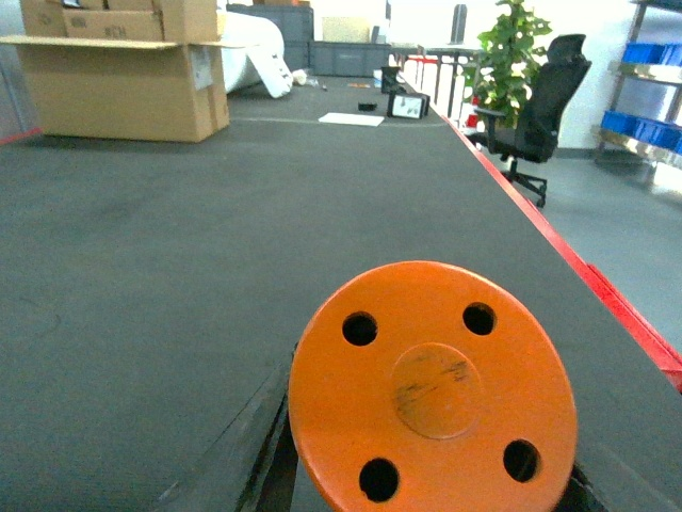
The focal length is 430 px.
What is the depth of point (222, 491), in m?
0.06
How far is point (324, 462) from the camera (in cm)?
6.7
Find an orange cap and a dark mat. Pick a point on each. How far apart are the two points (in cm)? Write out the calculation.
Orange cap: at (433, 389), depth ≈ 6.8 cm
Dark mat: at (161, 256), depth ≈ 61.6 cm
Gap in the image plane ≈ 28.5 cm
Depth gap = 61.6 - 6.8 = 54.8 cm
Total distance = sqrt(gap in the image plane^2 + depth gap^2) = sqrt(28.5^2 + 54.8^2) = 61.8 cm
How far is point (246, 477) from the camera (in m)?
0.06
